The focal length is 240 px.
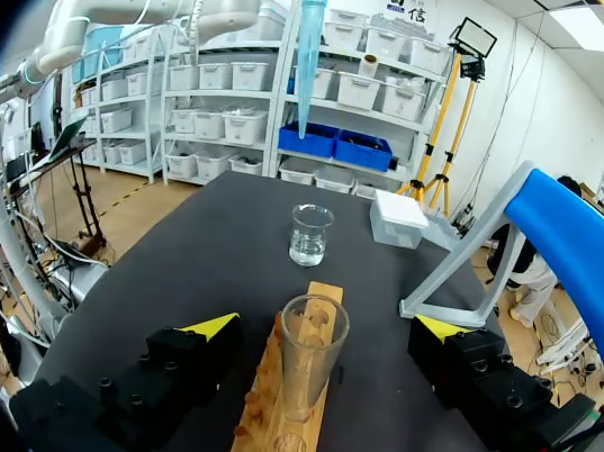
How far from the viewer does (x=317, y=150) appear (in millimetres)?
1685

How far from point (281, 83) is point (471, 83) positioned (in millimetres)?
1455

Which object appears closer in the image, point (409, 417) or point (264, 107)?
point (409, 417)

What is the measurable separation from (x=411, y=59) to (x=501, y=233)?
1.33 metres

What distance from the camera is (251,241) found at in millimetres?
425

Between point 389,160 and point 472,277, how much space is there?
1.35m

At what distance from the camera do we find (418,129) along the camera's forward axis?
1479mm

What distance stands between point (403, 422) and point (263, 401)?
0.16 meters

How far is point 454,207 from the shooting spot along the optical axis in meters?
2.15

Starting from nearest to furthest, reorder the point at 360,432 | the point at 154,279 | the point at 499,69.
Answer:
the point at 360,432, the point at 154,279, the point at 499,69

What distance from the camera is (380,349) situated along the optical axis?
26.6cm

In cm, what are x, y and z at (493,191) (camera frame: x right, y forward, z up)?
(204.2, 193.2, 40.0)

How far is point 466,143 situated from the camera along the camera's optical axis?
5.912 ft

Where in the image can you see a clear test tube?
(309,355)

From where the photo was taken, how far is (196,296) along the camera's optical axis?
0.30m

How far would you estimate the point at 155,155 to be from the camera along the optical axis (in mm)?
2193

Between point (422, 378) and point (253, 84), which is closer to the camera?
point (422, 378)

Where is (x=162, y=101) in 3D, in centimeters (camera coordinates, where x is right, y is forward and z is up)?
(-135.0, 173.8, 117.0)
